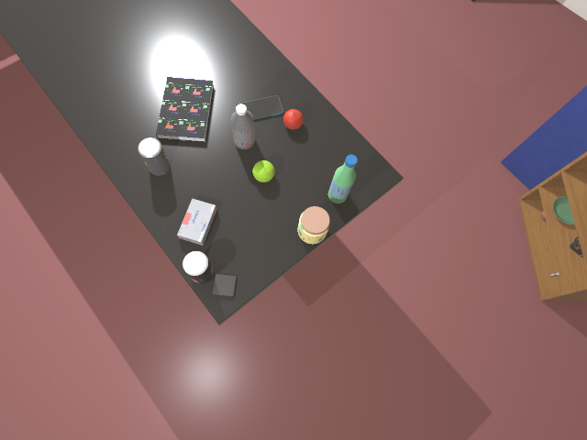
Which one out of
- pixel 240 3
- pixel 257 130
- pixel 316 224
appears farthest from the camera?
pixel 240 3

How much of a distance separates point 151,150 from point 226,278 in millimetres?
420

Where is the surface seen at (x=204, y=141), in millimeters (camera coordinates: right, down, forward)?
(-288, -253, 1329)

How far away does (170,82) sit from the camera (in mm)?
1373

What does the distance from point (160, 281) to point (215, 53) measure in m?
1.04

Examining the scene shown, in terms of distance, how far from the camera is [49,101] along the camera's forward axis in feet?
7.18

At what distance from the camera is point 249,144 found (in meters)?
1.31

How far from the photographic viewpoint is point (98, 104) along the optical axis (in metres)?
1.35

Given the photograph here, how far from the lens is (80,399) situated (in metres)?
1.72

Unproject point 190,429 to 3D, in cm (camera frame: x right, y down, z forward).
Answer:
(-42.6, 86.5, 170.1)

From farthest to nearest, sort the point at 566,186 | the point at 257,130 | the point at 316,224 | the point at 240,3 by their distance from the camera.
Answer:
the point at 240,3, the point at 566,186, the point at 257,130, the point at 316,224

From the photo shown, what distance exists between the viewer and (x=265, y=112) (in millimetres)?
1372

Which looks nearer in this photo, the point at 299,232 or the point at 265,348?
the point at 299,232

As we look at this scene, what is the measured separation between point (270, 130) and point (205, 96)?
0.788ft

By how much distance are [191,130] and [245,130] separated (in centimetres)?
20.4

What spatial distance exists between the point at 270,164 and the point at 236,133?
0.14 meters

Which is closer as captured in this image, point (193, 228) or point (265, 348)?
point (193, 228)

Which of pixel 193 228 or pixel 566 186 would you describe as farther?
pixel 566 186

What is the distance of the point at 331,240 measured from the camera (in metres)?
2.02

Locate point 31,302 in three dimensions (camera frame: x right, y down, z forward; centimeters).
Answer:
(-116.5, 36.9, 183.4)

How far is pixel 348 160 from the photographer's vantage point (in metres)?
1.08

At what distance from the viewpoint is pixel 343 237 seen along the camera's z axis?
6.644 feet

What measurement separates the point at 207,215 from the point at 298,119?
423 mm
